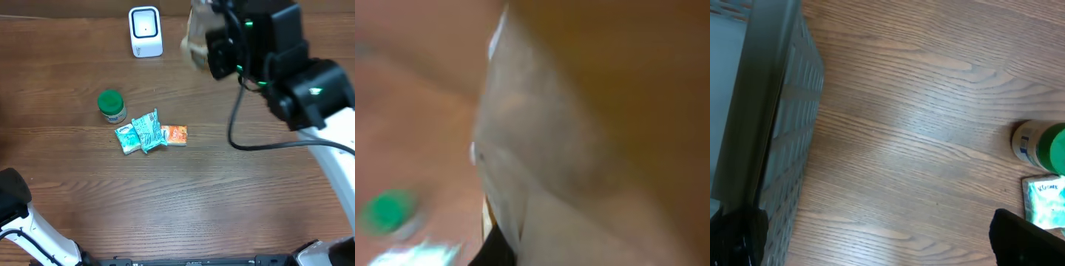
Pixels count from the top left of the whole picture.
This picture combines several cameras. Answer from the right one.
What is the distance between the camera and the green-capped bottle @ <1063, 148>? Roughly 28.5 cm.
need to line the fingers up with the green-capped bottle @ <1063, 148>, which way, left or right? Right!
